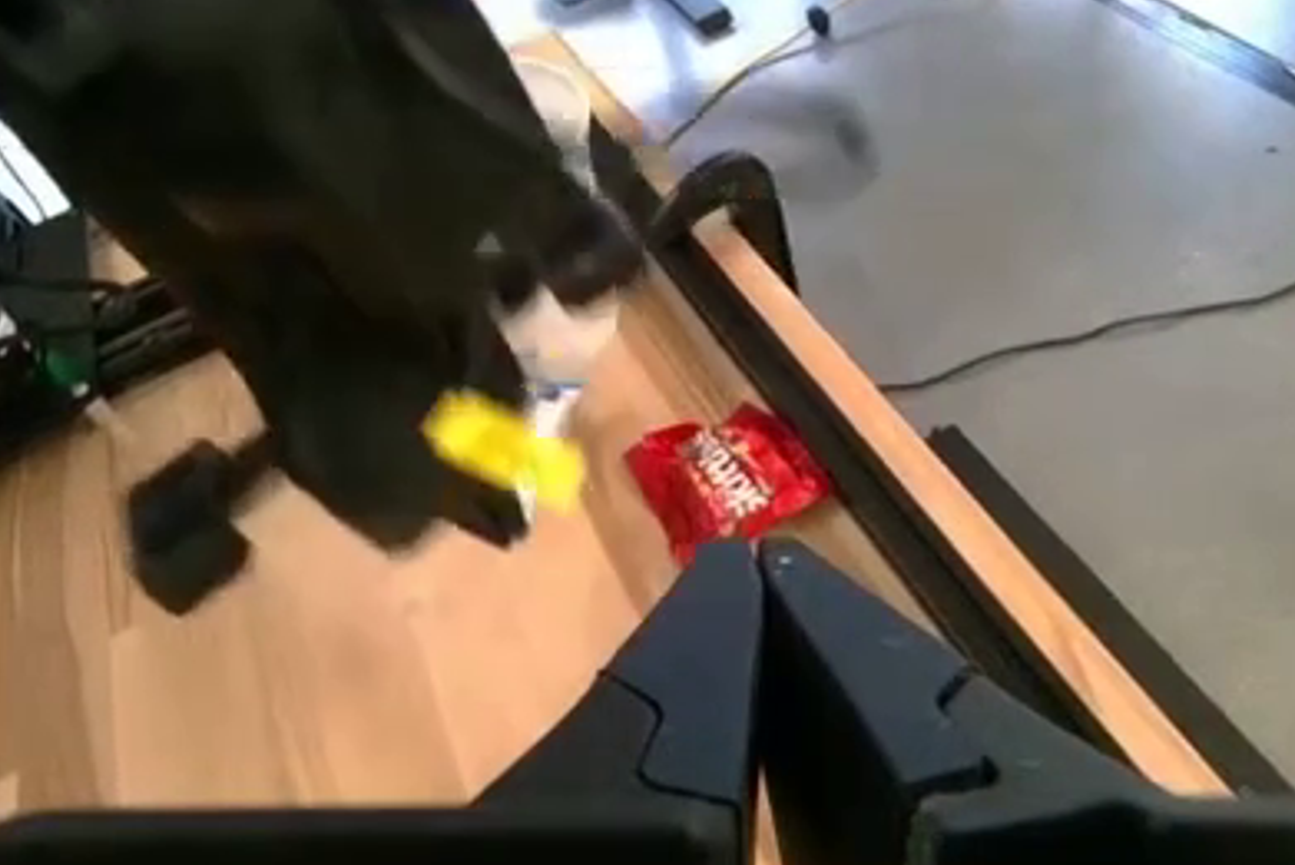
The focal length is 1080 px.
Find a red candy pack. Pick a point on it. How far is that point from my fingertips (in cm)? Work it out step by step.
Where the fingertips would meet: at (767, 583), depth ≈ 10.9 cm
Red candy pack: at (726, 478), depth ≈ 45.2 cm
Forward = object depth - fingertip depth = 45.2 - 10.9 = 34.3 cm
Right of the fingertips ≈ 1.6 cm
Down from the fingertips ≈ 1.5 cm
Distance = √(forward² + right² + down²) = √(34.3² + 1.6² + 1.5²) = 34.4 cm
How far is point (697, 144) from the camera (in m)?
2.156
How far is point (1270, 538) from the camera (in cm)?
132.2
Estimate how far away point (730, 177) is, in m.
0.562
